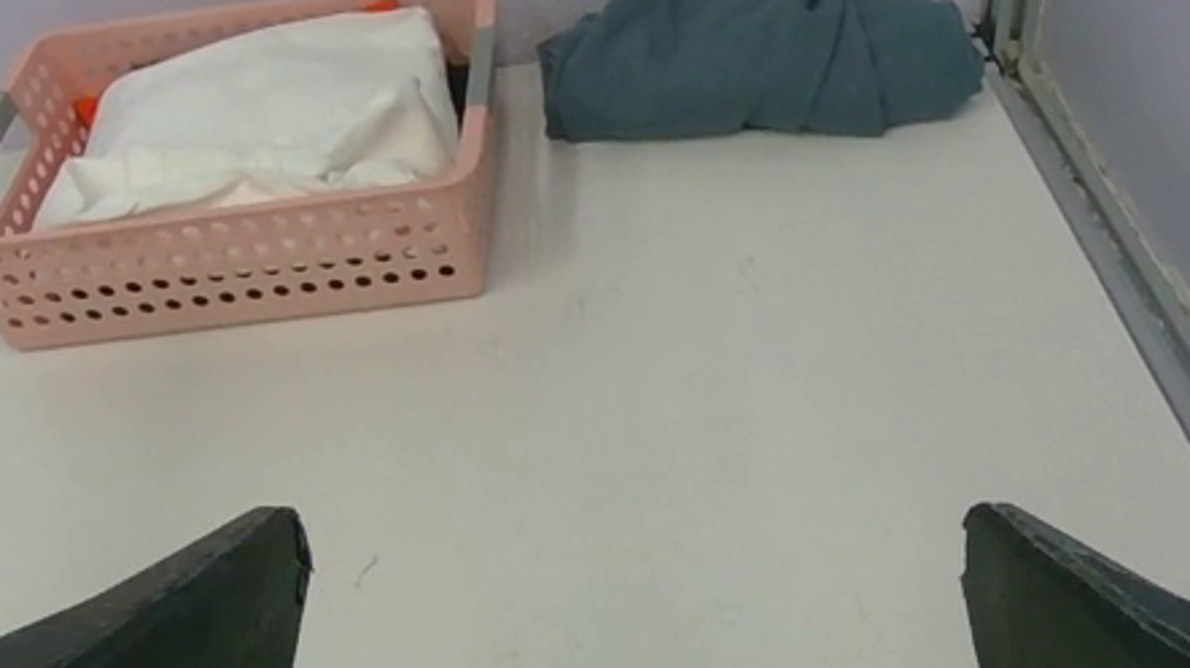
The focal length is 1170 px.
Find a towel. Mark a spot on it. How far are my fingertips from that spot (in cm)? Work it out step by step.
Where the fingertips would meet: pixel (627, 526), depth ≈ 15.0 cm
Towel: pixel (720, 52), depth ≈ 67.1 cm
Forward = object depth - fingertip depth = 67.1 - 15.0 = 52.1 cm
Right of the fingertips ≈ 4.8 cm
Down from the fingertips ≈ -21.4 cm
Total distance = sqrt(forward^2 + right^2 + down^2) = sqrt(52.1^2 + 4.8^2 + (-21.4)^2) = 56.5 cm
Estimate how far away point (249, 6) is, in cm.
70.3
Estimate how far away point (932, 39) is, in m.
0.665
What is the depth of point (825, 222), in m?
0.630
